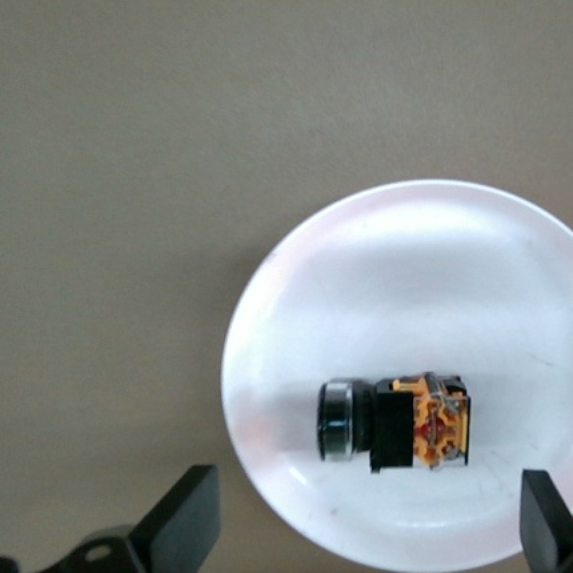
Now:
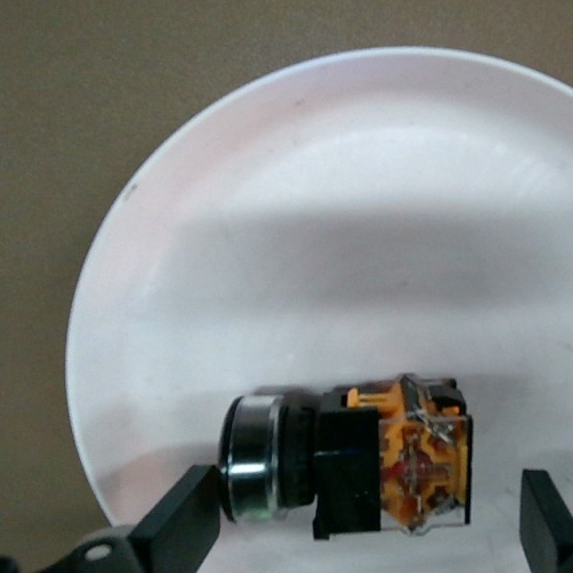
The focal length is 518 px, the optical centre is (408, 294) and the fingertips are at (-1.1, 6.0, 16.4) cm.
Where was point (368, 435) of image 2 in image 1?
[407, 408]
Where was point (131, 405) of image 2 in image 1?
[252, 387]
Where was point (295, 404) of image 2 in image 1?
[360, 388]
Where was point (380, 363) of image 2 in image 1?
[412, 364]
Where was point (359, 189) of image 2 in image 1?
[403, 254]
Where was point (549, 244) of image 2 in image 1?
[521, 291]
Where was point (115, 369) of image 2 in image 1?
[245, 365]
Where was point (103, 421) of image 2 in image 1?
[238, 397]
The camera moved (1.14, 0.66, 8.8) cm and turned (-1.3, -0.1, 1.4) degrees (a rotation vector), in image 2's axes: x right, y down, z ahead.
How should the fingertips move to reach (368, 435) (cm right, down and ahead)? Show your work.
In image 1: (407, 408)
Lens distortion: small
Corrected for the turn = (407, 408) rotated by (1.3, 0.1, -1.4) degrees = (411, 396)
Disparity in x = 411 − 368 = 43 px
Pixels from centre = 411 − 408 = 3 px
Depth = (focal length × move right − pixels from centre × move ahead) / disparity = (518 × 1.14 − 3 × 8.8) / 43 = (590.52 − 26.4) / 43 = 564.12 / 43 = 13.1 cm
Right of the camera = (x − centre x) × depth / focal length = (368 − 408) × 13.1 / 518 = -1.0 cm
Down from the camera = (y − centre y) × depth / focal length = (435 − 294) × 13.1 / 518 = 3.6 cm
Offset = (right, down, depth) − fingertips = (-1.0, 3.6, 13.1) − (-1.1, 6.0, 16.4) = (0.1, -2.4, -3.3) cm
Would closing now pinch that exact spot? no
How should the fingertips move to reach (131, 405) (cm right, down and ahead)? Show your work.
In image 1: (252, 387)
Lens distortion: small
Corrected for the turn = (252, 387) rotated by (1.3, 0.1, -1.4) degrees = (256, 379)
Disparity in x = 256 − 131 = 125 px
Pixels from centre = 256 − 408 = -152 px
Depth = (focal length × move right − pixels from centre × move ahead) / disparity = (518 × 1.14 − (-152) × 8.8) / 125 = (590.52 − (-1337.6)) / 125 = 1928.12 / 125 = 15.4 cm
Right of the camera = (x − centre x) × depth / focal length = (131 − 408) × 15.4 / 518 = -8.2 cm
Down from the camera = (y − centre y) × depth / focal length = (405 − 294) × 15.4 / 518 = 3.3 cm
Offset = (right, down, depth) − fingertips = (-8.2, 3.3, 15.4) − (-1.1, 6.0, 16.4) = (-7.1, -2.7, -1.0) cm
Would closing now pinch that exact spot? no
